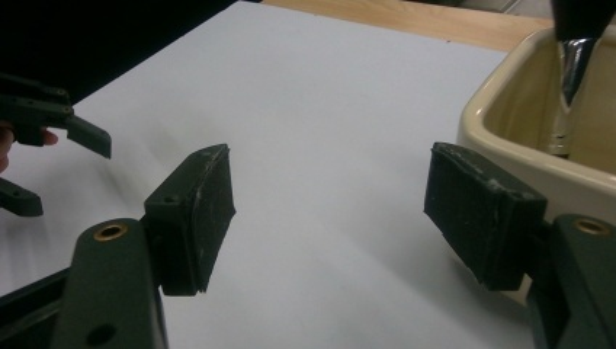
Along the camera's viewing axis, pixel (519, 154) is 4.0in out.
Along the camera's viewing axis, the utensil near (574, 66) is 5.2in out.
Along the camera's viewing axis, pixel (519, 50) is 5.3in out.
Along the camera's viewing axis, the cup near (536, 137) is 6.2in out.
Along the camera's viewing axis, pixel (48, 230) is 12.1in out.
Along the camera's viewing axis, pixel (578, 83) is 5.3in out.
